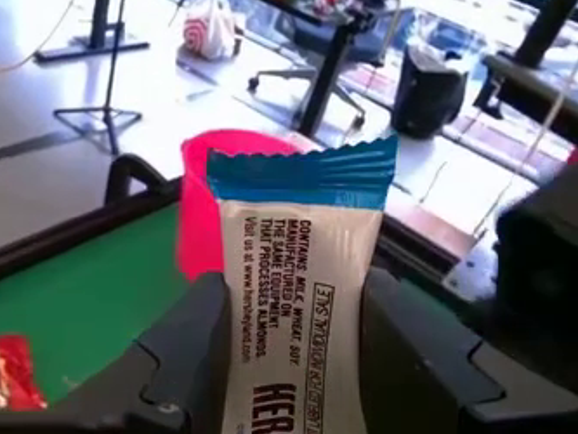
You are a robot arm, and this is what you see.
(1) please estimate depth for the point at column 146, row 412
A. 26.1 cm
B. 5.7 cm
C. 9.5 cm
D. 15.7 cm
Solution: B. 5.7 cm
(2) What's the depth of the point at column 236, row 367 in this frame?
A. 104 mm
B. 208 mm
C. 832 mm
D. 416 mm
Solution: A. 104 mm
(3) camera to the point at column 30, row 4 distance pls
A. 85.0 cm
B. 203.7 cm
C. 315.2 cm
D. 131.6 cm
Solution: C. 315.2 cm
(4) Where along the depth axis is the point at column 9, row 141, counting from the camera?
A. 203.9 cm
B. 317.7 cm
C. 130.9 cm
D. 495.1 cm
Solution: A. 203.9 cm
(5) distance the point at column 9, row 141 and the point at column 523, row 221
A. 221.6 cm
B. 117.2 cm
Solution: A. 221.6 cm
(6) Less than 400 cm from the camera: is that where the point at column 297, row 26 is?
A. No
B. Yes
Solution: B. Yes
